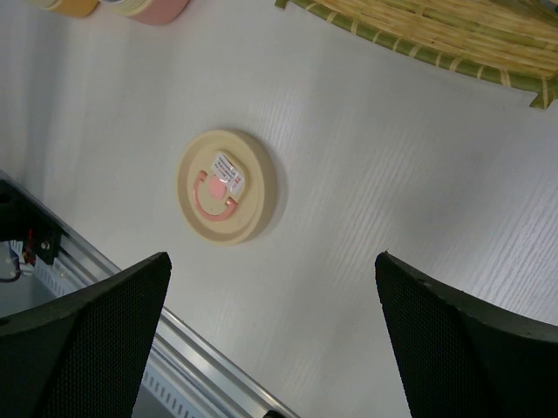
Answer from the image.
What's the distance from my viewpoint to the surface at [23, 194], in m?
roughly 0.571 m
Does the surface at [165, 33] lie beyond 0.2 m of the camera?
yes
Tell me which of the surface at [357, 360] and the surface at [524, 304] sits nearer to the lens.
the surface at [524, 304]
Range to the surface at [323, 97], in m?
roughly 0.287 m
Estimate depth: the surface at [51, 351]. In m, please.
roughly 0.070 m
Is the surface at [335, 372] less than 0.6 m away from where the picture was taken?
yes
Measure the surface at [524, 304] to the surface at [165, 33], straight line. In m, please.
roughly 0.412 m
